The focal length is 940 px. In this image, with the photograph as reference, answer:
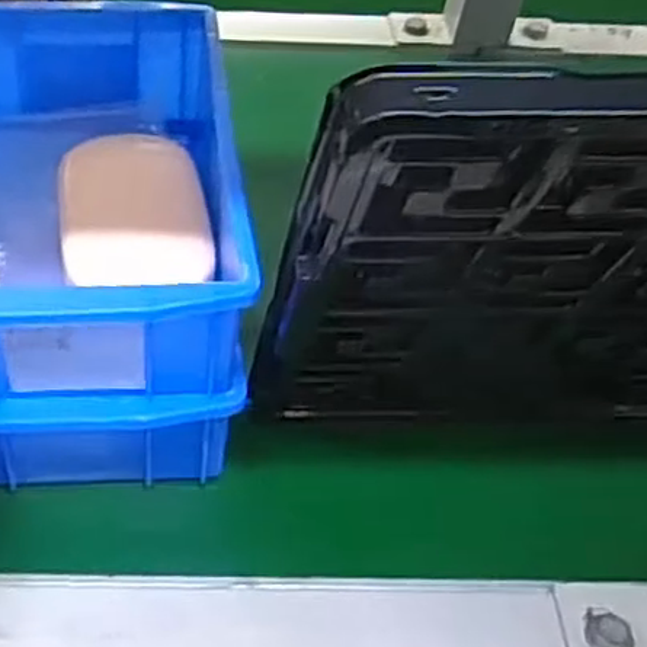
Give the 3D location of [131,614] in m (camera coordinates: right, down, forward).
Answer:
(-0.074, 0.111, 0.356)

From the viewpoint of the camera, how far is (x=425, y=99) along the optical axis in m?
0.21

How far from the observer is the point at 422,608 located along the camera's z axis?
379 mm

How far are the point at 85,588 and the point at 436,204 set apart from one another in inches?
8.30

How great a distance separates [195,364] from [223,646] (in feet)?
0.35

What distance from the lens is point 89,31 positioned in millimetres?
431

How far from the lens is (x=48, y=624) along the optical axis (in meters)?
0.35

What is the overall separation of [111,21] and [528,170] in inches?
10.11

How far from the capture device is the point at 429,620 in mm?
377

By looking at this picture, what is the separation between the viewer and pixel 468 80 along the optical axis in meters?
0.21

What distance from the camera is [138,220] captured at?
1.423ft

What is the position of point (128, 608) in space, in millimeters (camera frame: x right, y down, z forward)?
(-75, 109, 357)

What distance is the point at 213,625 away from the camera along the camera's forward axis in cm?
35.8

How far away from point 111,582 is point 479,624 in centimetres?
14.2

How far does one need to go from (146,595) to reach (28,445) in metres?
0.07

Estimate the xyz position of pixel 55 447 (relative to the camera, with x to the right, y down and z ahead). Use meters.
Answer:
(-0.107, 0.049, 0.368)

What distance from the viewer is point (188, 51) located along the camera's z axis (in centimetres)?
44.6
